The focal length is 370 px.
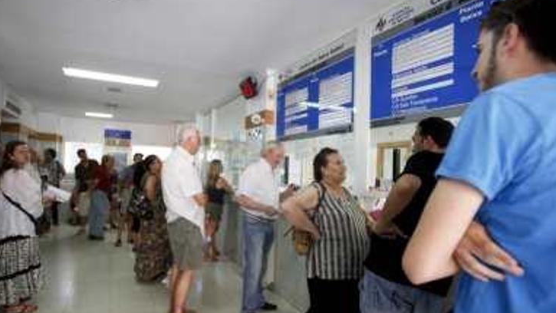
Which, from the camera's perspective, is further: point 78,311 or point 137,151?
point 137,151

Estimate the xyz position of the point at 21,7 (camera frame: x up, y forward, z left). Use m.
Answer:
(1.16, 2.76, 1.98)

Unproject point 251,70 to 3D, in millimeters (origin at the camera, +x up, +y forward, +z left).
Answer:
(1046, 4478, 320)

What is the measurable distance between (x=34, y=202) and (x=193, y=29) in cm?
193

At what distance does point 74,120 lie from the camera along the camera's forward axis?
9607 mm

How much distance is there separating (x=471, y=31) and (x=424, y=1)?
468 mm

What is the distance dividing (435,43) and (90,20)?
265 cm

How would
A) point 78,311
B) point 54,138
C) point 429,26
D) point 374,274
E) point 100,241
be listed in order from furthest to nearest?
1. point 54,138
2. point 100,241
3. point 78,311
4. point 429,26
5. point 374,274

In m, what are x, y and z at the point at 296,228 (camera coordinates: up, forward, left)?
(-0.43, 2.23, -0.11)

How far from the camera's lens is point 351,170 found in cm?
304

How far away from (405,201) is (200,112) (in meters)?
6.83

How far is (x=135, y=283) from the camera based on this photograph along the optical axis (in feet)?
12.8

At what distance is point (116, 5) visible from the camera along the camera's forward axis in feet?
8.92

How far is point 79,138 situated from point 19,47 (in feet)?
21.2

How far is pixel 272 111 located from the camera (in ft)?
14.3

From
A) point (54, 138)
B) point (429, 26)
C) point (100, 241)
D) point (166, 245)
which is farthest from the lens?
point (54, 138)

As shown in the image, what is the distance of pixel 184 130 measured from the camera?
286 centimetres

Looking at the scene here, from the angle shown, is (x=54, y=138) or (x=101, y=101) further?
(x=54, y=138)

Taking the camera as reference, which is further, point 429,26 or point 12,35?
point 12,35

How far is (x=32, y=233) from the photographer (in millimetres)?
2971

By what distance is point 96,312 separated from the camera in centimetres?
310

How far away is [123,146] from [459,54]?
9626 mm

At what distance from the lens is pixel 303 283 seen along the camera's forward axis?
3.28 m
